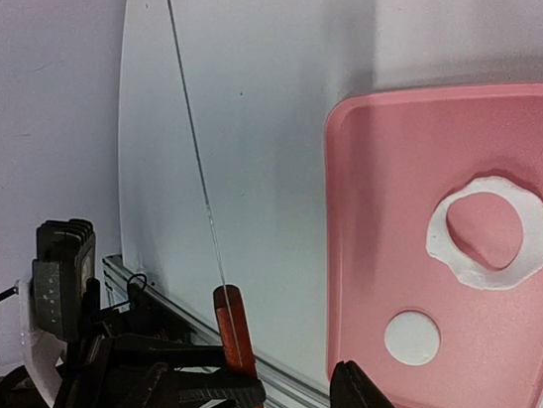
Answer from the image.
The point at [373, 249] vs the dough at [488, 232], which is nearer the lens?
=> the dough at [488, 232]
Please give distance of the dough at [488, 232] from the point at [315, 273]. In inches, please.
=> 7 inches
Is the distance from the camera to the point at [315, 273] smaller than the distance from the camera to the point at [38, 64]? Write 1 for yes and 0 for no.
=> 1
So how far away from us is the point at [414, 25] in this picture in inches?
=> 10 inches
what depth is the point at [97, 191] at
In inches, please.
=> 24 inches
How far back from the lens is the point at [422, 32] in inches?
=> 9 inches
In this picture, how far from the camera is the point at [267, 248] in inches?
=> 15 inches
